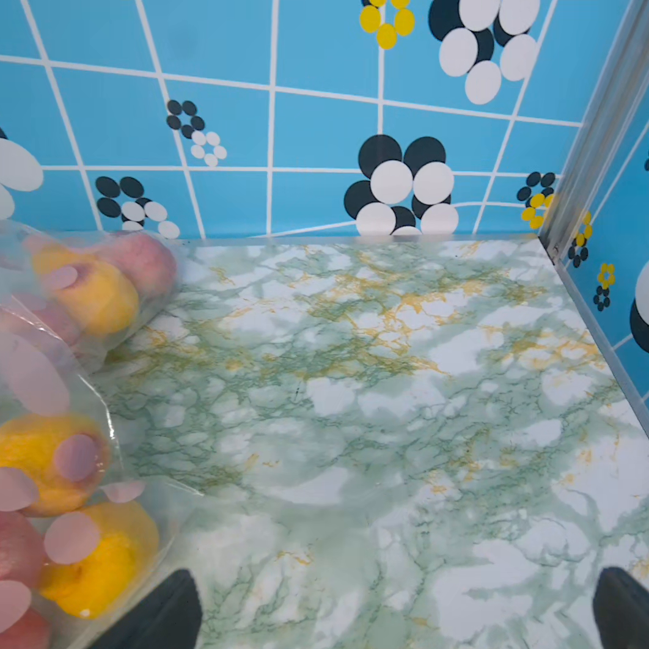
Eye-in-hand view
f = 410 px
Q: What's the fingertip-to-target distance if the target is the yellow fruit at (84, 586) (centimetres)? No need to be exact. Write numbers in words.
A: twenty-four centimetres
